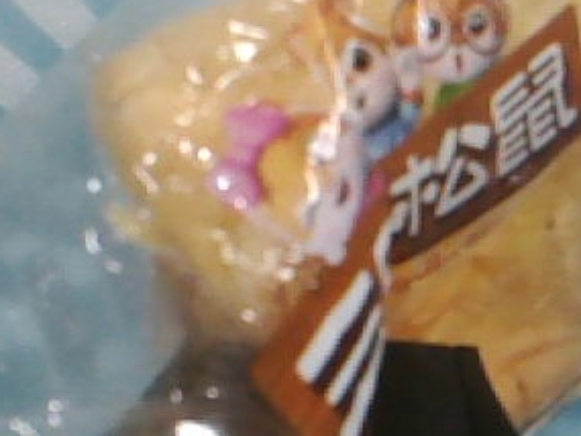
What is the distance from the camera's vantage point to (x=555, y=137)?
139 millimetres

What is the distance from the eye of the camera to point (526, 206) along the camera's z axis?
0.457 ft

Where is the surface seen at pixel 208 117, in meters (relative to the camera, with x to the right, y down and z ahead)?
(-0.009, -0.012, 0.114)

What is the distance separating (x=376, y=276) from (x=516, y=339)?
4.3 centimetres

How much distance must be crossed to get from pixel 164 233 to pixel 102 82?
0.026 metres

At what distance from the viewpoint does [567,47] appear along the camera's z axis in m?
0.136

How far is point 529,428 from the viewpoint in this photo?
0.497 feet

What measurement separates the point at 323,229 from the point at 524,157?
0.137ft

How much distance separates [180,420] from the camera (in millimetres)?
92

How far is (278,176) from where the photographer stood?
0.109 meters

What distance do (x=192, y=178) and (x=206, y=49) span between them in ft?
0.062

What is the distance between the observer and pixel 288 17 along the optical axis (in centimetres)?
12.1

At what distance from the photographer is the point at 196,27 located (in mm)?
124

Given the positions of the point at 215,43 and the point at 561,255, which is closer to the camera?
the point at 215,43

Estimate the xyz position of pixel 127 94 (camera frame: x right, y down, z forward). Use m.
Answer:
(-0.019, -0.015, 0.119)

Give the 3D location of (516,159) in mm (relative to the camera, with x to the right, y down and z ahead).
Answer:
(31, -8, 135)

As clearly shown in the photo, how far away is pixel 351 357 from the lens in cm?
10.0
